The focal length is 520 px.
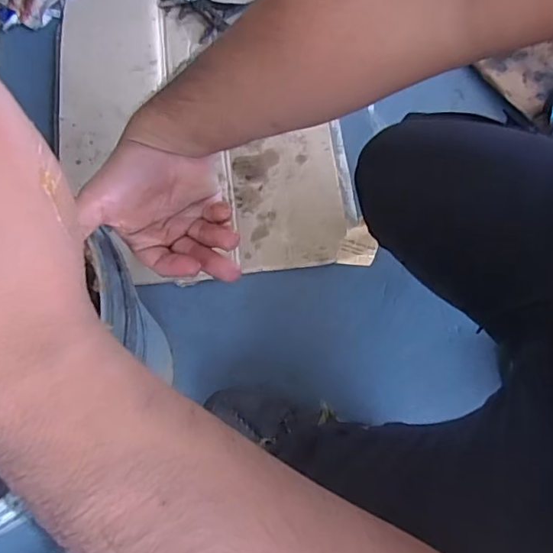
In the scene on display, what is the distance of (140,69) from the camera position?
2.854 ft

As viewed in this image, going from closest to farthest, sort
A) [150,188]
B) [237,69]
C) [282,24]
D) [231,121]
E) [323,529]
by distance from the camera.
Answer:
[323,529], [282,24], [237,69], [231,121], [150,188]

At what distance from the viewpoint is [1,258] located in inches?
5.20

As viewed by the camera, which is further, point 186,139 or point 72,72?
point 72,72

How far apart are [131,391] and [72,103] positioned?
0.841 metres

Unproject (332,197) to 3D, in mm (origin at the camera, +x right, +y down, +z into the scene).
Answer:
(88, -125, 820)

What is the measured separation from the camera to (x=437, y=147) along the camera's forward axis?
58.7 centimetres

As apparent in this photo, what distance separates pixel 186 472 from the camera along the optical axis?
0.477 ft

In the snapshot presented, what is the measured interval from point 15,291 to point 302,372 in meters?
0.640

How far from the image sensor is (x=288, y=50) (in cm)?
28.1

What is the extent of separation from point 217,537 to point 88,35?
2.948 feet

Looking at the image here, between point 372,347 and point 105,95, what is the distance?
604mm

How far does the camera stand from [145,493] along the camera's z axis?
0.140m

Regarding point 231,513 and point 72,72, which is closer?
point 231,513

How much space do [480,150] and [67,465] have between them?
55.2 cm

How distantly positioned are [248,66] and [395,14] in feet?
0.301

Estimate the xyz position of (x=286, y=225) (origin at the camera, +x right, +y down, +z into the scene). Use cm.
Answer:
(1.5, -7.9, 80.2)

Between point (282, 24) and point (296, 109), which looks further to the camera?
point (296, 109)

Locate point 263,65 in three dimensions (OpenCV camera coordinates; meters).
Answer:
(-0.007, -0.122, 0.298)

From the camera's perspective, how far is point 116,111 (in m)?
0.892

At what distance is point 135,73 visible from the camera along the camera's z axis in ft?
2.843

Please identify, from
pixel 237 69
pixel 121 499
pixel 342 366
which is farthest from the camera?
pixel 342 366

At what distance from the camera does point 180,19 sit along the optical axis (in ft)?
2.994
